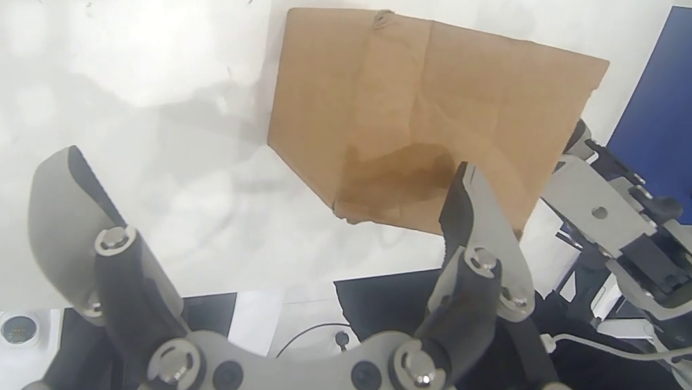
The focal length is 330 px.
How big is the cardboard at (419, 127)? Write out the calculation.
Physical span ≈ 12.9 cm
Edges: (275, 96), (557, 157)
Apparent span = √((557 - 275)² + (157 - 96)²) = 289 px
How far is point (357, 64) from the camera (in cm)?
11.2
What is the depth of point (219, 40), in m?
0.165
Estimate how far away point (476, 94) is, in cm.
11.2
